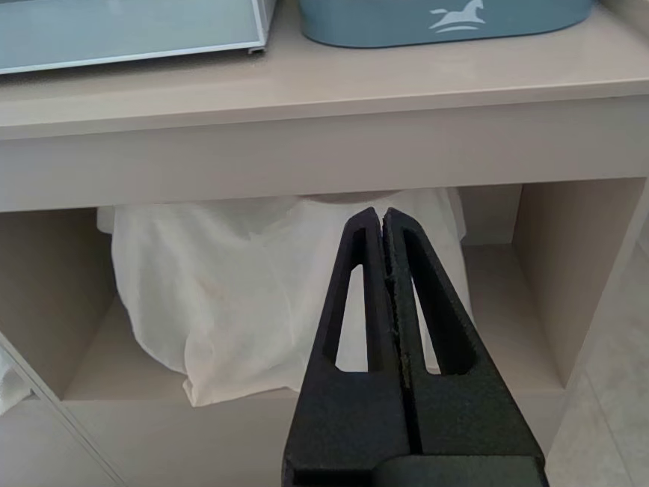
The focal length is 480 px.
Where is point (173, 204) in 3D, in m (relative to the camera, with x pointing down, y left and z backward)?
(-0.052, 0.200, -0.660)

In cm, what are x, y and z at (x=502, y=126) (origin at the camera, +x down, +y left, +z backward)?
(-10.7, -16.2, -44.2)

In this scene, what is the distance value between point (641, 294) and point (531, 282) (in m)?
0.70

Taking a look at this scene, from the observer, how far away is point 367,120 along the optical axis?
44.5cm

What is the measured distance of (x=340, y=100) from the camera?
0.43m

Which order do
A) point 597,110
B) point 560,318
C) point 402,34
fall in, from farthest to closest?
point 560,318 > point 402,34 > point 597,110

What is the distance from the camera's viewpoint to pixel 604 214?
57.8 cm

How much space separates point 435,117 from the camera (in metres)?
0.44

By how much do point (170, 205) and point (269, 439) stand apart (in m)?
0.46

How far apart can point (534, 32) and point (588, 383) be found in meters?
0.94

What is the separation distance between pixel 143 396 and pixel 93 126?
506 mm

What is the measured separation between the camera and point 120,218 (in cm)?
67.9

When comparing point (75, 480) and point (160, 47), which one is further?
point (75, 480)

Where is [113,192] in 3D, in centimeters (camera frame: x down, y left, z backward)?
(-5.3, 22.1, -52.0)

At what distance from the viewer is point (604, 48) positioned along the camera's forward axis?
0.46m

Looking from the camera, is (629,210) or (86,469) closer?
(629,210)

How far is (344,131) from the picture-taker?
17.85 inches

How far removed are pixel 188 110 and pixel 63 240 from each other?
528 mm

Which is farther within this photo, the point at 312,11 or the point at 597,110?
the point at 312,11

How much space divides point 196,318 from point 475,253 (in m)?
0.54

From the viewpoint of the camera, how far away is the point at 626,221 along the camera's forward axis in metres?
0.53

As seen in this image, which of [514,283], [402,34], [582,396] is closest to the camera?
[402,34]

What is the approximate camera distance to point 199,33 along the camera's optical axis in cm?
50.4
